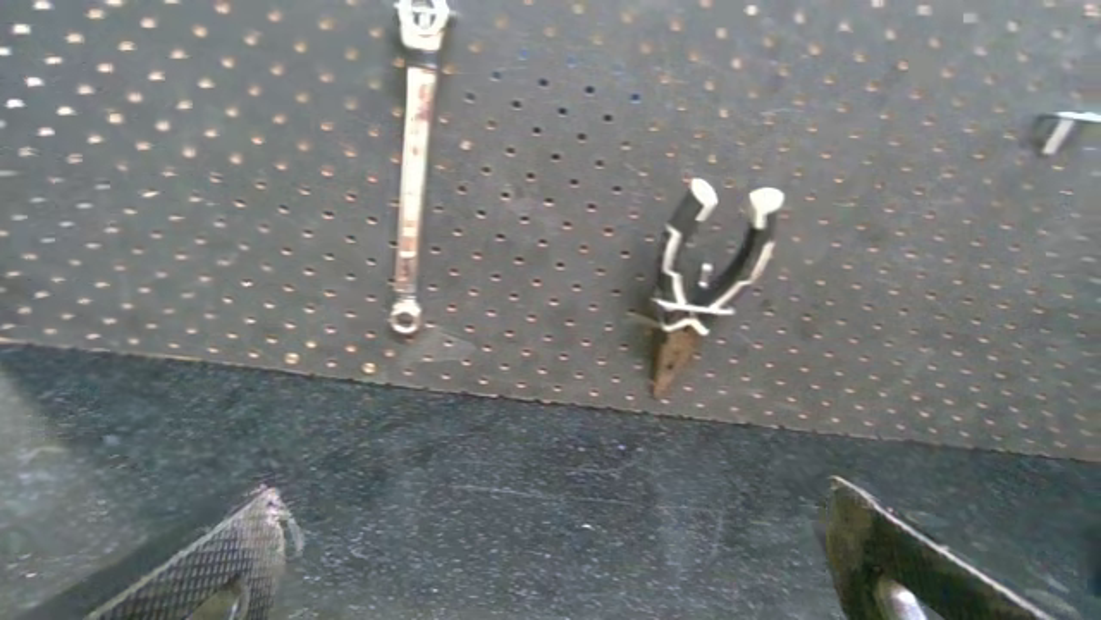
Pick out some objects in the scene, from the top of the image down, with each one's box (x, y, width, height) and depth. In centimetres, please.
1. silver wrench: [389, 0, 62, 336], 33.5 cm
2. black pegboard: [0, 0, 1101, 460], 33.8 cm
3. black handled pliers: [652, 177, 132, 221], 34.1 cm

